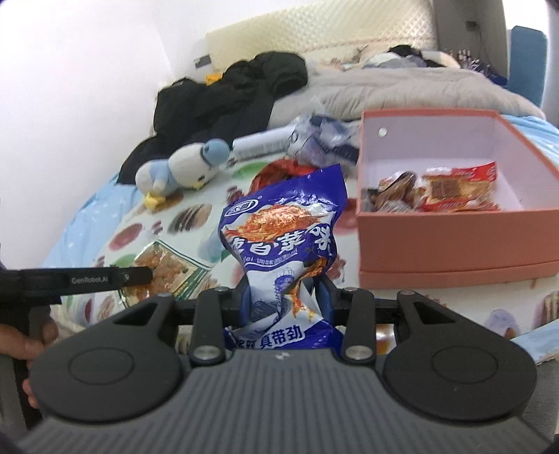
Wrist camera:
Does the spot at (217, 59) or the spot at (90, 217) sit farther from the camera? The spot at (217, 59).
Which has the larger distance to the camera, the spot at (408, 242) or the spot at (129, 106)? The spot at (129, 106).
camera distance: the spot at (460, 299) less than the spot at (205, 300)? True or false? False.
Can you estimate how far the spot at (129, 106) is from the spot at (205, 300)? 196.7 cm.
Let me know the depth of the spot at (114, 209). 68.8 cm.
